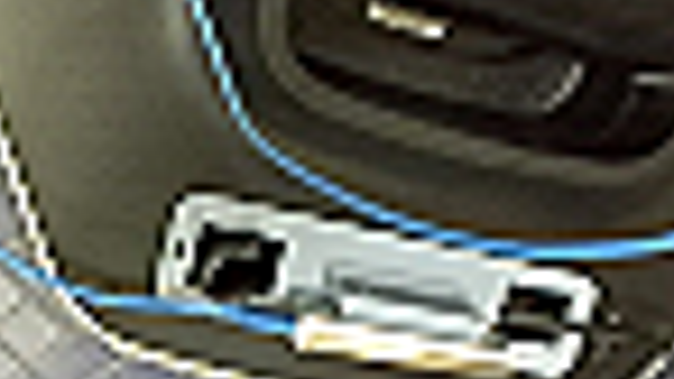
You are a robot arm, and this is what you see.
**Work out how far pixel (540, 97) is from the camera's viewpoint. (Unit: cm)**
46.5 cm

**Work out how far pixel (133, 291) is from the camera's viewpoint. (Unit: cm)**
35.7 cm

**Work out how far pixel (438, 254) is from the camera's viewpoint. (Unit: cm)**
41.0 cm

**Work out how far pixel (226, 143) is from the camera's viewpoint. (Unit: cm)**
36.1 cm

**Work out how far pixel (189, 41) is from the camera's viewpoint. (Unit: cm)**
34.6 cm

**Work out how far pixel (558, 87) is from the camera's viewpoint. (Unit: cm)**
46.7 cm

